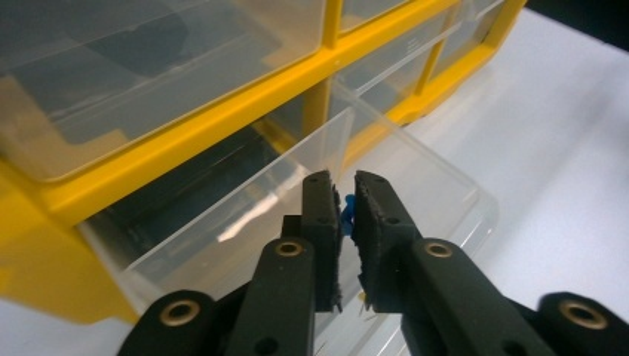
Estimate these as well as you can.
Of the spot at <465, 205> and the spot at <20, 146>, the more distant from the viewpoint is the spot at <465, 205>.
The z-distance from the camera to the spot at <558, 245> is 229 millimeters.
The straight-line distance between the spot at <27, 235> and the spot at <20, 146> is 24 millimeters.
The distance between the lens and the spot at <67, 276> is 103 millimeters.
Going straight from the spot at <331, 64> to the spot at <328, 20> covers 19 millimeters.
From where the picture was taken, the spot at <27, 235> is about 85 millimeters away.
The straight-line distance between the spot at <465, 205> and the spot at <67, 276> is 142 millimeters.
